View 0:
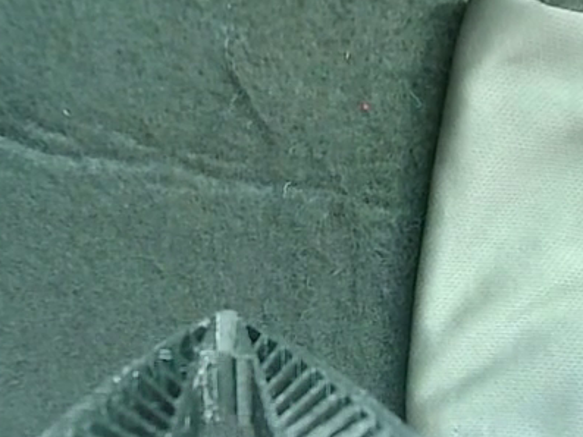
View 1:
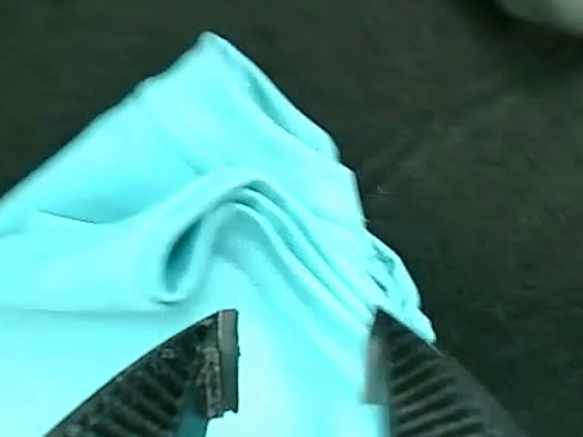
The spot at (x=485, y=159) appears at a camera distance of 21 centimeters.
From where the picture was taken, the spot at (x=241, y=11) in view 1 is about 20 centimeters away.
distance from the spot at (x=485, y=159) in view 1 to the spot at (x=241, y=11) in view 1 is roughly 9 centimeters
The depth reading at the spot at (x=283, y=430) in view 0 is 10 centimeters.
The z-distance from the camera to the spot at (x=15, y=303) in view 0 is 18 centimeters.
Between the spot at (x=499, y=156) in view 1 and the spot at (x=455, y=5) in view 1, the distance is 5 centimeters.
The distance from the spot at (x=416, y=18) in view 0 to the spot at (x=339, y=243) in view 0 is 7 centimeters.
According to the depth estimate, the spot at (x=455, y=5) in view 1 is 20 centimeters from the camera.
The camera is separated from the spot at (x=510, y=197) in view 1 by 21 centimeters.
